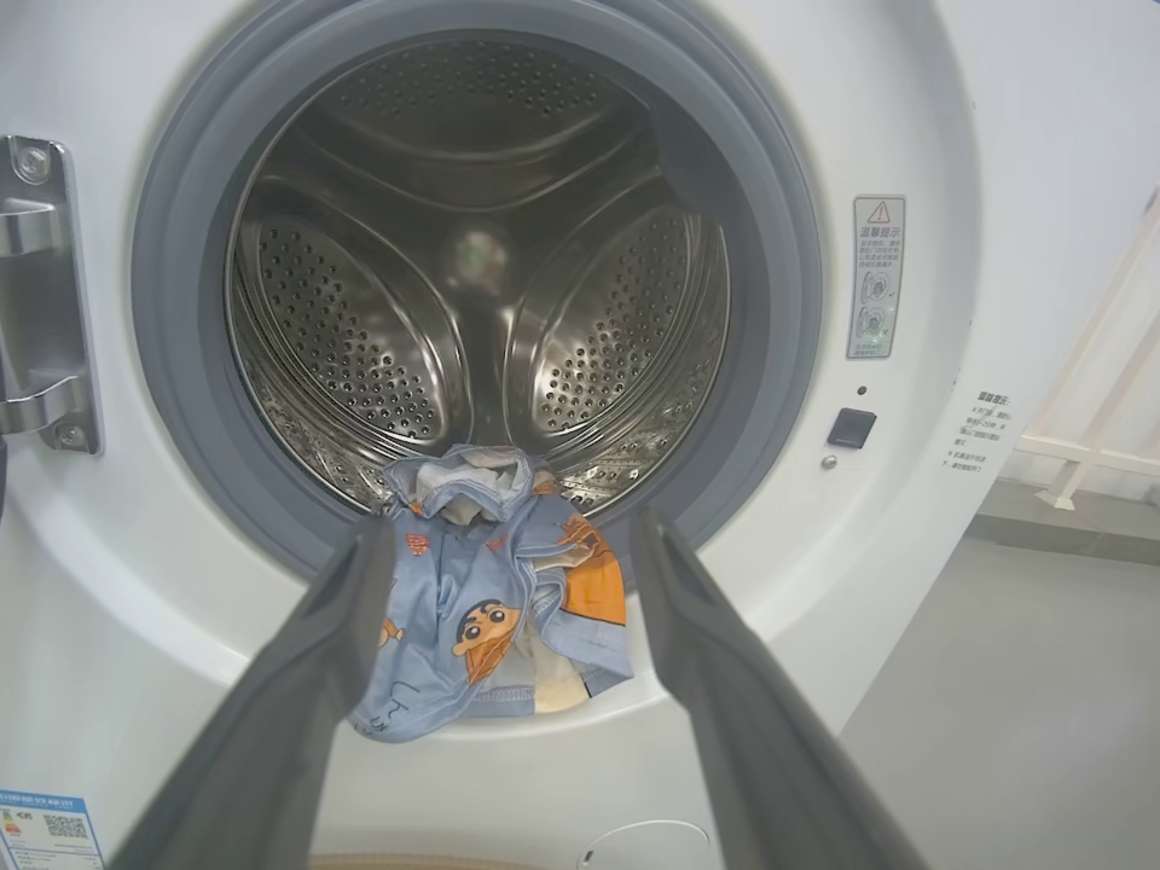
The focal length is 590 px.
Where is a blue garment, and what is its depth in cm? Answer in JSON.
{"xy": [465, 590], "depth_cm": 33.1}
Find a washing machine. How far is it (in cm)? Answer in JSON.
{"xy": [214, 249], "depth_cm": 25.7}
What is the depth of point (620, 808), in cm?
43.2
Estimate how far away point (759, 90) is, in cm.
24.3
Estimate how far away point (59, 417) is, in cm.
26.6
